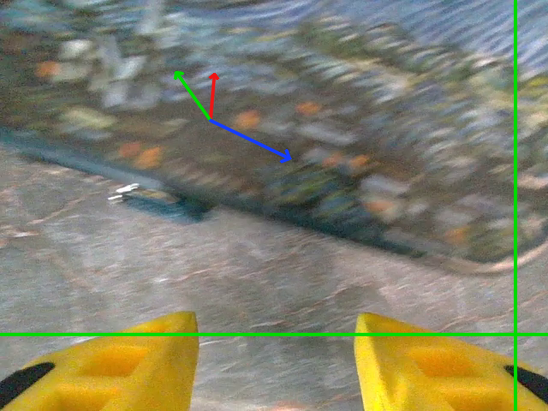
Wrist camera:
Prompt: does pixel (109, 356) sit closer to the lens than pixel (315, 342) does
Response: yes

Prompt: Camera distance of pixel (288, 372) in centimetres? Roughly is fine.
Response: 12 cm

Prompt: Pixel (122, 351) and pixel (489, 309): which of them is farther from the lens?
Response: pixel (489, 309)

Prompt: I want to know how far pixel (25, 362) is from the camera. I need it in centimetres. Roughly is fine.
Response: 13 cm

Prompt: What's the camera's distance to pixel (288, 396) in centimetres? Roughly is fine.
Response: 12 cm

